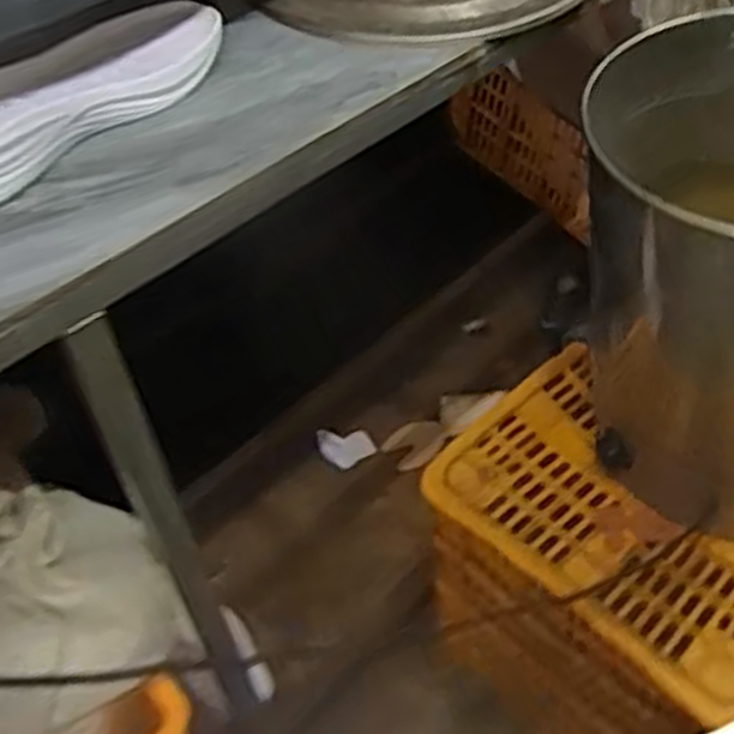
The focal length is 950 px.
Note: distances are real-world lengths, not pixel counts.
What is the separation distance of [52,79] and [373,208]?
44.84 inches

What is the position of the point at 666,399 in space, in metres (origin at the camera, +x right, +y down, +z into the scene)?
(0.373, 0.041, 1.162)

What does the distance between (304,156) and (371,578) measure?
1016mm

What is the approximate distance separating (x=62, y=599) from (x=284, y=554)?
802 millimetres

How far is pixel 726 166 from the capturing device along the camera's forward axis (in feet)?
3.60

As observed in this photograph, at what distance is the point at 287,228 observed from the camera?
5.818 feet

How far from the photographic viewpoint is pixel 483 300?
6.060ft

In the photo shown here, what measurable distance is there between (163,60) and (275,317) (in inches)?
40.94

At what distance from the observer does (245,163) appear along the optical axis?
77.4 centimetres

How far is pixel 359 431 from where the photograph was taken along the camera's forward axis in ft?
5.92

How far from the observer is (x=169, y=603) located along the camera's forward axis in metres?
0.98

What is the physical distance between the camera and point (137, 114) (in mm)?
819

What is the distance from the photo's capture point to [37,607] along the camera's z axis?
905 millimetres

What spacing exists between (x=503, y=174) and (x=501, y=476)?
872mm

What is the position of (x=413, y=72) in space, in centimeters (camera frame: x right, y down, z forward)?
(4.1, -26.6, 83.4)

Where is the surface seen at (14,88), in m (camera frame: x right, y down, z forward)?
(-0.288, -0.236, 0.823)

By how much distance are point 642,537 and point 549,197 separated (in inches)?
34.14

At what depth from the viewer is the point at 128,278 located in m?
0.73
